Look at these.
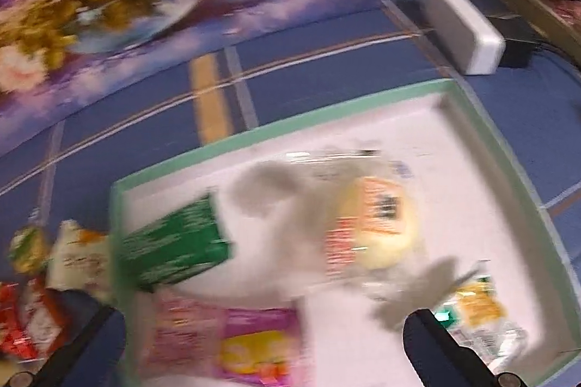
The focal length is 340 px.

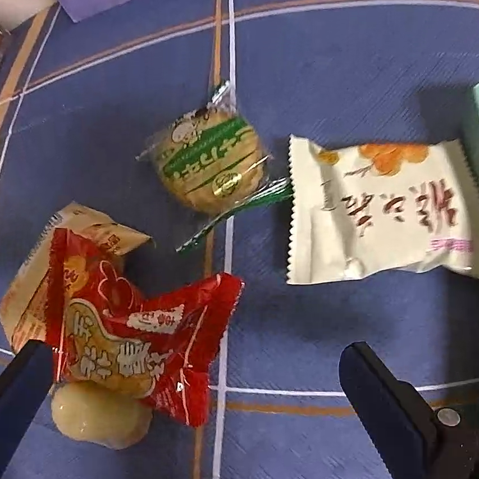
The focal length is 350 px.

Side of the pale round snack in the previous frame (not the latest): right.
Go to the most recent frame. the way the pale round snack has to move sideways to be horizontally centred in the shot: right.
